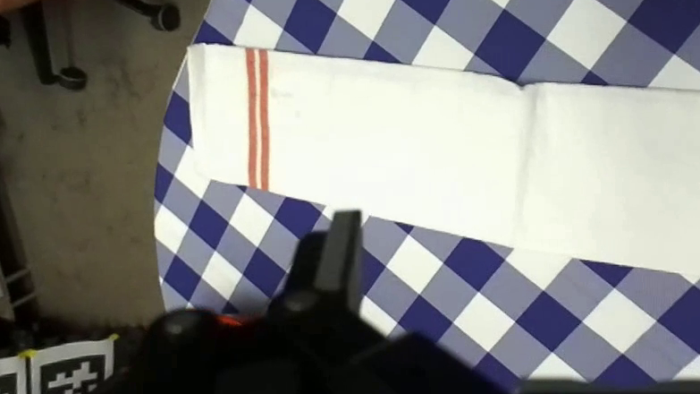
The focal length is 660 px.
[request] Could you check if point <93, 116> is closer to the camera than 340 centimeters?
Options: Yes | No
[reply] Yes
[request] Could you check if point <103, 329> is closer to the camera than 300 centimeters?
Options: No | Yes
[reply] Yes
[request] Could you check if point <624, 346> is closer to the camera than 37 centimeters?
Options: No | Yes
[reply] No
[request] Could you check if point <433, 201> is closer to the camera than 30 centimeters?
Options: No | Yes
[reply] No
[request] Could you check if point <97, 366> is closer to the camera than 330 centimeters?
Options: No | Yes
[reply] Yes
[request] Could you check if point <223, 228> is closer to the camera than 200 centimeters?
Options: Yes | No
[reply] Yes
